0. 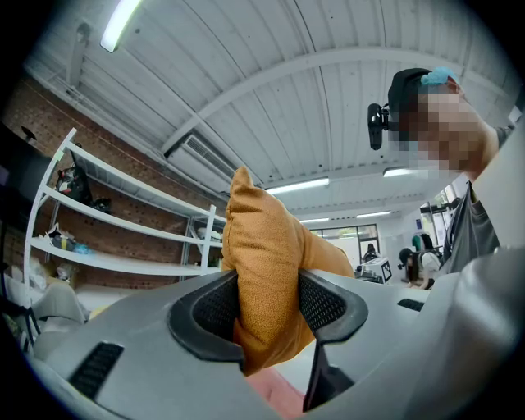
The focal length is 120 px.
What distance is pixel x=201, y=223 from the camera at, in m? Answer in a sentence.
The depth is 2.12 metres.
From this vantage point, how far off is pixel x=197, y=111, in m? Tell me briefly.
Estimated at 1.16 metres.
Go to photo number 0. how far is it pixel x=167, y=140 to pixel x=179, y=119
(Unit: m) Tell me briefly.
Around 0.35 metres.
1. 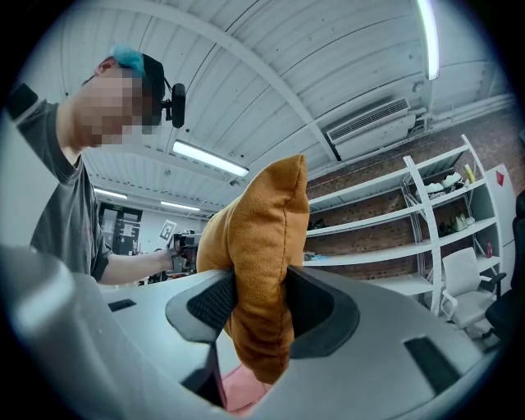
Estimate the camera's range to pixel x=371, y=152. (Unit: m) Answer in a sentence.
The camera is 1.46 metres from pixel x=371, y=152.
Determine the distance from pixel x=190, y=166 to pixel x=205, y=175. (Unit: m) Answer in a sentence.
It's about 0.33 metres.
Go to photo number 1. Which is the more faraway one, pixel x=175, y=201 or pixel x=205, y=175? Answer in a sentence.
Pixel x=175, y=201, it's more distant.
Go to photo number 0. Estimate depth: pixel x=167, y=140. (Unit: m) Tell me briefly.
Close to 1.37 metres.
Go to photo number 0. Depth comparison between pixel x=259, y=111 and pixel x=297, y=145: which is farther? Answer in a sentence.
That's pixel x=297, y=145.
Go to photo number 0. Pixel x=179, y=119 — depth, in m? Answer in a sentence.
It's about 1.23 metres away.
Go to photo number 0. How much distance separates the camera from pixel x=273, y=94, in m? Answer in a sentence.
That's 1.00 metres.
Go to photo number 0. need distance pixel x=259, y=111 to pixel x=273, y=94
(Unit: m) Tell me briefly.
approx 0.26 metres
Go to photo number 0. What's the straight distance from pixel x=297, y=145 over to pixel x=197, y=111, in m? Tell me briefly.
About 1.39 metres.
